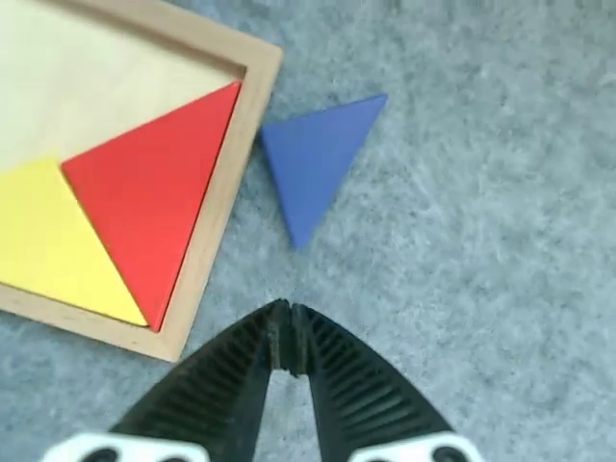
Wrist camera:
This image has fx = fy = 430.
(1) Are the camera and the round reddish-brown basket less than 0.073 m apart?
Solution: not in the image
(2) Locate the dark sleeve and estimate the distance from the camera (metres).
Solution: no dark sleeve in view
